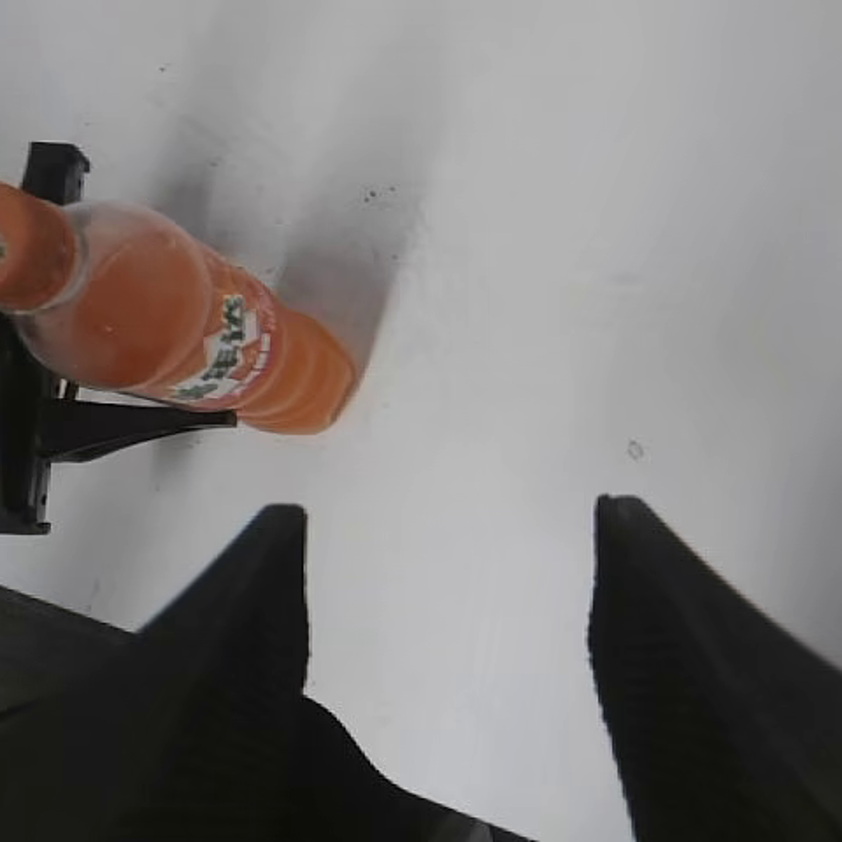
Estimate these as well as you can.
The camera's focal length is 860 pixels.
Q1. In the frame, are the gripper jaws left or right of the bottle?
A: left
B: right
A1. B

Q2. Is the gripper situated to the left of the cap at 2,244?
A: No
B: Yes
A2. A

